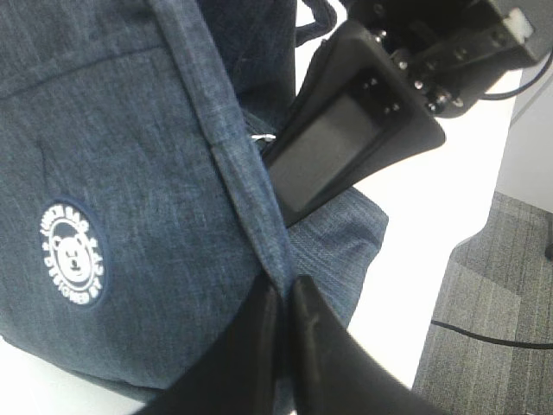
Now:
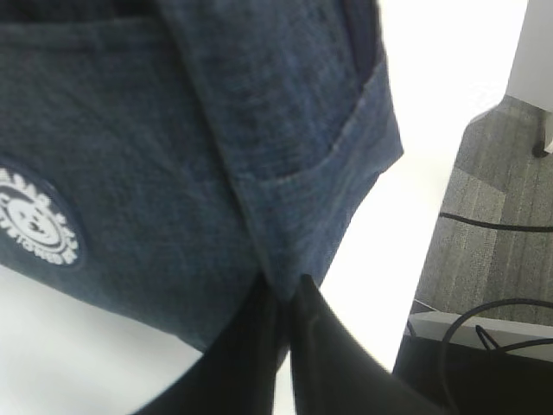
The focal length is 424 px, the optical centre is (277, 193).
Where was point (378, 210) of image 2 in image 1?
[371, 328]
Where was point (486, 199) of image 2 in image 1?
[502, 302]
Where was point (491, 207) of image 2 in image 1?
[507, 310]
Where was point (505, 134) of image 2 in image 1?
[516, 236]
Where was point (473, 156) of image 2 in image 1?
[485, 258]
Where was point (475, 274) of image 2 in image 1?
[495, 382]
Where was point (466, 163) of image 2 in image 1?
[478, 264]
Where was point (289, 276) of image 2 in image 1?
moved
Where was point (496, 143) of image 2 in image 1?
[507, 244]
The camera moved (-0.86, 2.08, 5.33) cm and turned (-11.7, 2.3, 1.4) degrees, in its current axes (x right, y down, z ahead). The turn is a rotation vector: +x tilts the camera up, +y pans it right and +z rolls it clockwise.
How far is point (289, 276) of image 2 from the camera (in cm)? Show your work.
Match in image 1: it moved, so can't triangulate
Estimated depth: about 10.9 cm
